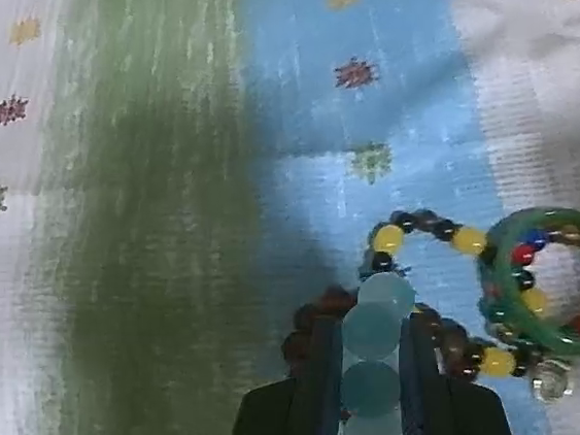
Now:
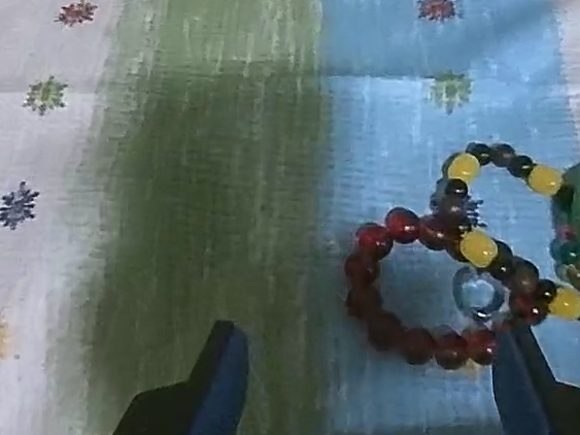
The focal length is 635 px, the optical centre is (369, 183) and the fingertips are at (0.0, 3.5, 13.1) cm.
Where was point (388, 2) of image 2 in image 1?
[307, 73]
